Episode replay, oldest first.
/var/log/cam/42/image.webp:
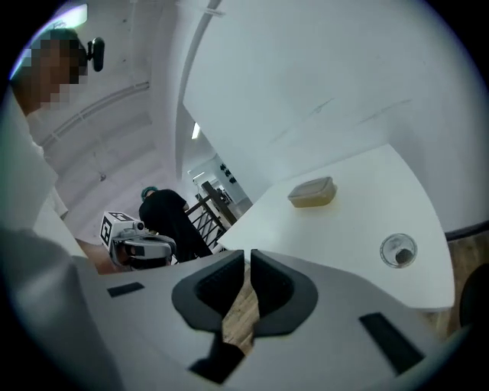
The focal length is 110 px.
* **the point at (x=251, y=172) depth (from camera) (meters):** 1.03
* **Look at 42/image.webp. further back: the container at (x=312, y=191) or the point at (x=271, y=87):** point at (x=271, y=87)
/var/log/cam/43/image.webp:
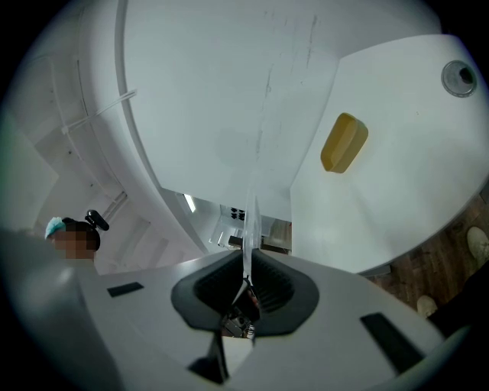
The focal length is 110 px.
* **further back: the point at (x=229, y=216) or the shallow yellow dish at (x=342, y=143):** point at (x=229, y=216)
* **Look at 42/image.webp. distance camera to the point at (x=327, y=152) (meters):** 0.51
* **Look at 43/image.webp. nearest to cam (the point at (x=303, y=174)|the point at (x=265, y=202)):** point at (x=303, y=174)
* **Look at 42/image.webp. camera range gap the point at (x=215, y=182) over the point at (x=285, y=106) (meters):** 4.52
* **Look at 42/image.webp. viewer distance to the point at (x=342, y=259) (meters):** 0.16
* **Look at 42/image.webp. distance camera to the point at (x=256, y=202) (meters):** 0.83
